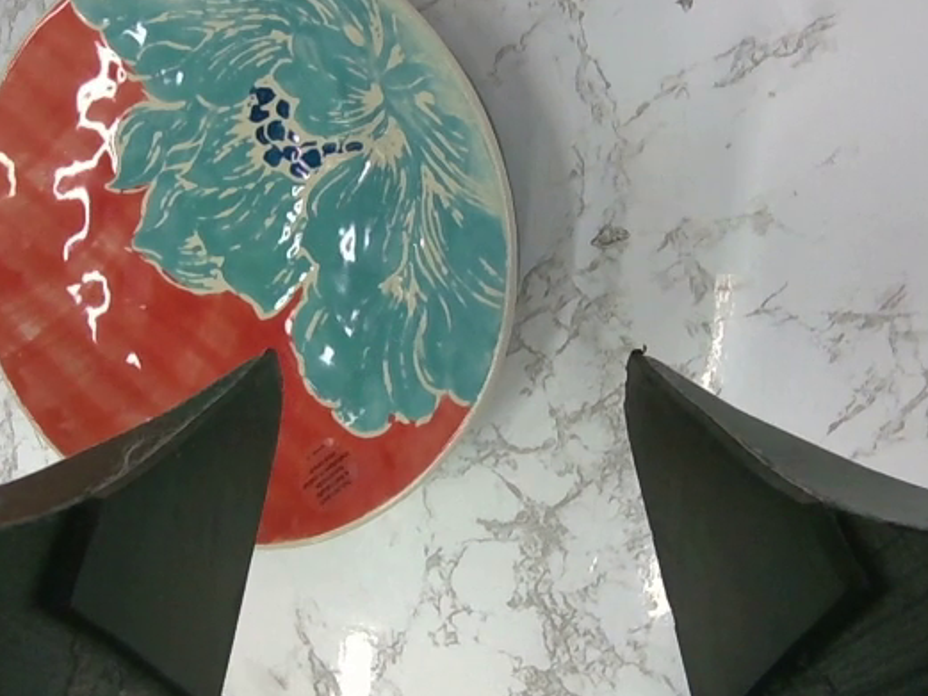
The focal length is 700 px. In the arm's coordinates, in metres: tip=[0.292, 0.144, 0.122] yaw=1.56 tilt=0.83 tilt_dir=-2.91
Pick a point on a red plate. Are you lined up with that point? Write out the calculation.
Red plate: pixel (162, 310)
Where the gripper would land if lowered vertically: (511, 327)
Offset right in the image ≈ -0.141 m
Offset up in the image ≈ 0.000 m
Image right, in the arm's axes = (cos(yaw), sin(yaw)) = (cos(1.56), sin(1.56)) = (0.011, 1.000)
Image up, in the arm's axes = (-sin(yaw), cos(yaw)) = (-1.000, 0.011)
Move = offset right * image right + offset up * image up = -0.141 * (0.011, 1.000) + 0.000 * (-1.000, 0.011) = (-0.002, -0.141) m
New position = tip + move = (0.292, 0.144) + (-0.002, -0.141) = (0.290, 0.003) m
Length of the move = sqrt((-0.002)^2 + (-0.141)^2) = 0.141 m
Lined up (within 0.02 m)? 0.141 >= 0.02, so no
